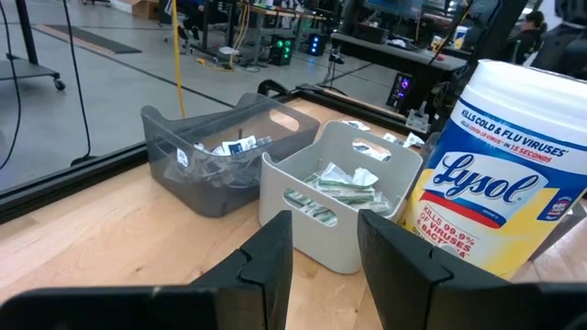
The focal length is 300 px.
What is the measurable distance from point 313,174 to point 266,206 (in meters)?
0.137

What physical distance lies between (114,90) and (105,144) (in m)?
0.900

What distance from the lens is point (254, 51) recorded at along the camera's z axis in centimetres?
403.2

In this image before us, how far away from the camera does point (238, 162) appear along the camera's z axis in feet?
0.961

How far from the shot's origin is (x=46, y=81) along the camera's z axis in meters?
2.310

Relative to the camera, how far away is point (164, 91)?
262.4cm

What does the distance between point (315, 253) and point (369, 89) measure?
4015 mm

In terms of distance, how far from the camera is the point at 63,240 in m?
0.250

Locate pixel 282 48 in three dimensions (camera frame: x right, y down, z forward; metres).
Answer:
(-0.181, -1.643, 4.071)

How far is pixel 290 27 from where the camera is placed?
13.781 ft

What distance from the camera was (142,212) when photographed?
11.75 inches

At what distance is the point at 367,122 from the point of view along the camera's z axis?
2.379 ft

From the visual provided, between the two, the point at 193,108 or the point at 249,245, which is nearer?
the point at 249,245

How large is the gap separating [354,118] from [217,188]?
504mm

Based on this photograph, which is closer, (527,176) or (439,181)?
(527,176)

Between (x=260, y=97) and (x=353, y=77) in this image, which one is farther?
(x=353, y=77)

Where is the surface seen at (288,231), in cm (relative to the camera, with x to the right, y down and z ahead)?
(-0.2, 1.9, 8.9)

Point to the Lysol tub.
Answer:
(496, 174)
